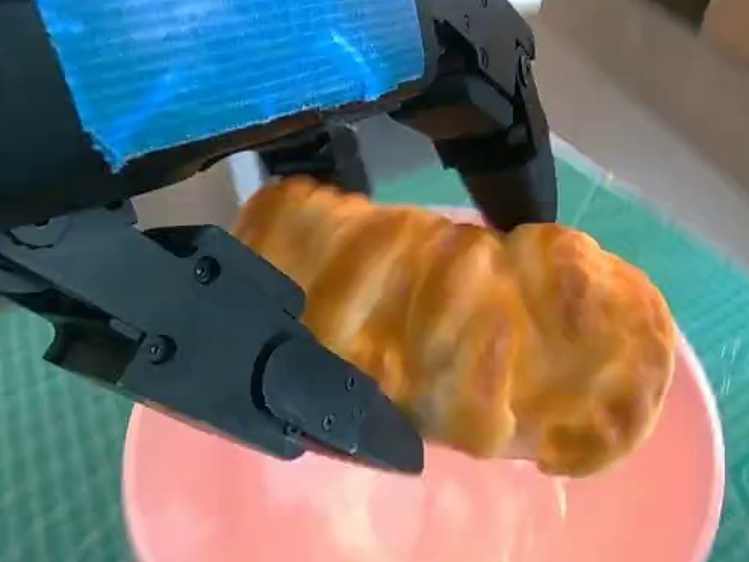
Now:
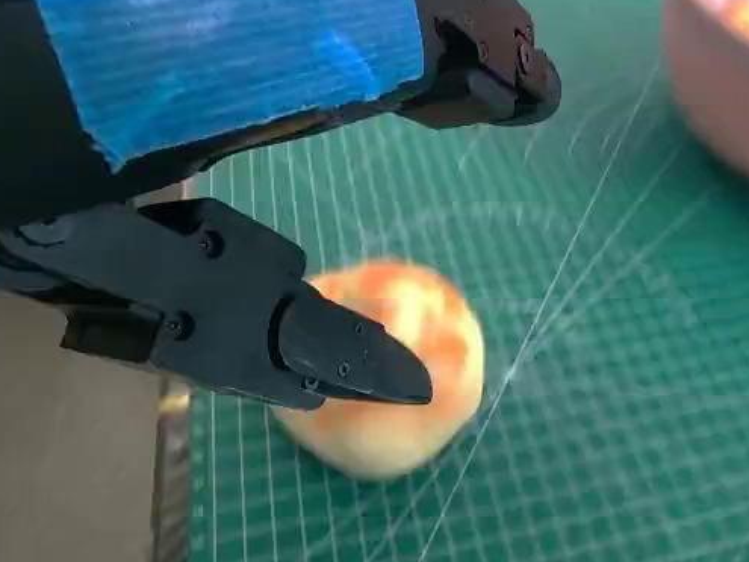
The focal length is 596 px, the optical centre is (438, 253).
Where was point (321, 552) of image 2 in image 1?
out of view
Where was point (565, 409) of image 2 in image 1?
out of view
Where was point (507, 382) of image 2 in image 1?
out of view
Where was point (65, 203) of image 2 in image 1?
on the gripper
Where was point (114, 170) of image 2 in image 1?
on the gripper
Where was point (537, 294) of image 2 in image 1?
out of view
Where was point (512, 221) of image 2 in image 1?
out of view
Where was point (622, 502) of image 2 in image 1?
out of view
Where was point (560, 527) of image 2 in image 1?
out of view
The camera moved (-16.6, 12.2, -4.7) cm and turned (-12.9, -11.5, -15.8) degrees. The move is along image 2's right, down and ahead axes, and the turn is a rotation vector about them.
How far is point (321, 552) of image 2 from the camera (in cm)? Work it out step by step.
Match in image 1: out of view, so can't triangulate
Depth by eye: about 19.3 cm
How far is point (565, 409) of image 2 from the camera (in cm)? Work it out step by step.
Match in image 1: out of view, so can't triangulate
Depth by eye: about 22.9 cm
